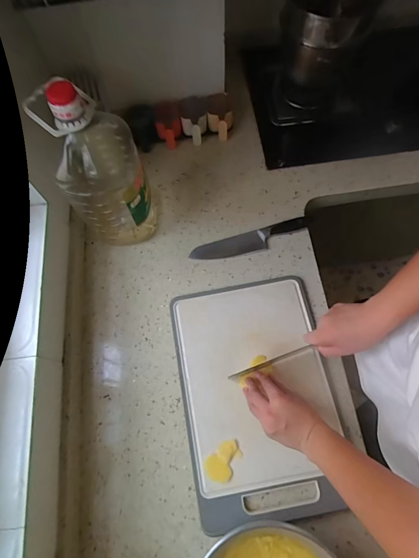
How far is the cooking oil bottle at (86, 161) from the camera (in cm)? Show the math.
Opposite edges: (57, 76), (133, 244)
Real span across the view ≈ 35.7 cm
Apparent span = sqrt((133 - 57)^2 + (244 - 76)^2) = 184 px
Focal length ≈ 320 px
Depth = focal length * real span / apparent span = 320 * 35.7 / 184 = 62.1 cm
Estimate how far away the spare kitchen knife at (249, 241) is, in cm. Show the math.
Opposite edges: (188, 256), (309, 221)
Real span across the view ≈ 28.7 cm
Apparent span = sqrt((309 - 188)^2 + (256 - 221)^2) = 126 px
Depth = focal length * real span / apparent span = 320 * 28.7 / 126 = 72.9 cm
